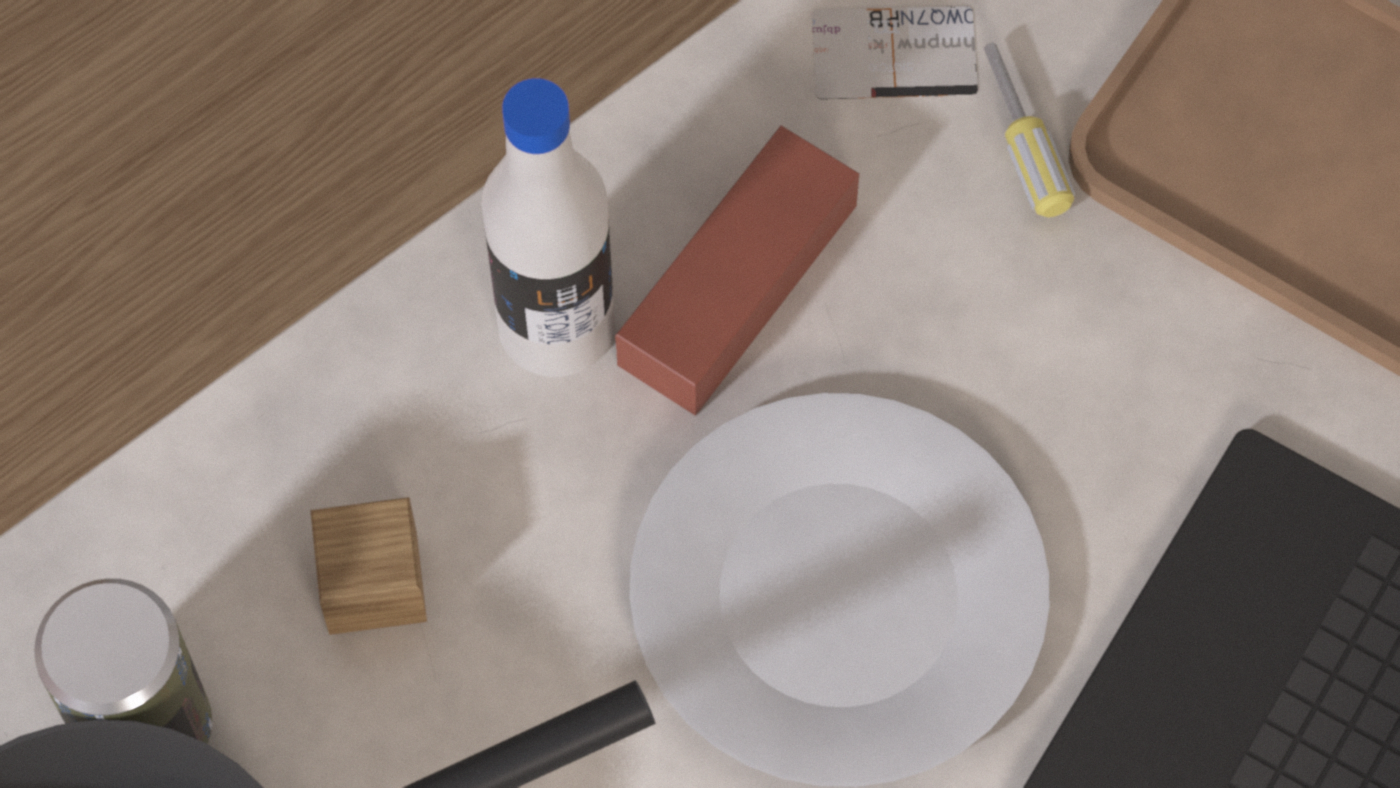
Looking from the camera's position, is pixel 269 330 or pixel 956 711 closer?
pixel 956 711

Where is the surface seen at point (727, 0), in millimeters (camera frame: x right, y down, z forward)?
(21, -305, 2634)

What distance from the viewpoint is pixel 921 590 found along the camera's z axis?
5.528 ft

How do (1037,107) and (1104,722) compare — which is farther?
(1037,107)

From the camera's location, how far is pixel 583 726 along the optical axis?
151.4 cm

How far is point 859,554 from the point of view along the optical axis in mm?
1693

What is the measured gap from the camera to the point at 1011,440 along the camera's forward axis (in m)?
1.72

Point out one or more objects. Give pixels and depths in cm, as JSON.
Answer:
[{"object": "card", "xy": [894, 52], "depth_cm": 181.2}, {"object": "can", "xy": [120, 659], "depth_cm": 154.7}]

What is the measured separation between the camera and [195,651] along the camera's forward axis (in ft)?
5.50

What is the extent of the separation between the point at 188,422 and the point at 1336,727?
59.1 cm

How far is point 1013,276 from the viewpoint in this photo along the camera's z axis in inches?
69.25

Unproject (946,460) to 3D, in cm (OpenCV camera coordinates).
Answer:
(12.3, 3.3, 170.3)

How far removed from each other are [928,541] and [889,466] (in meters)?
0.04

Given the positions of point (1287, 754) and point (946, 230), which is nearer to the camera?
point (1287, 754)

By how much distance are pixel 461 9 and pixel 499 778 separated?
1.22 m

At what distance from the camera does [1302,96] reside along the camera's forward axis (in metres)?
1.80

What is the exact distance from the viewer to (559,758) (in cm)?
151.6

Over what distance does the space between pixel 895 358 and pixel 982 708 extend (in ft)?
0.65
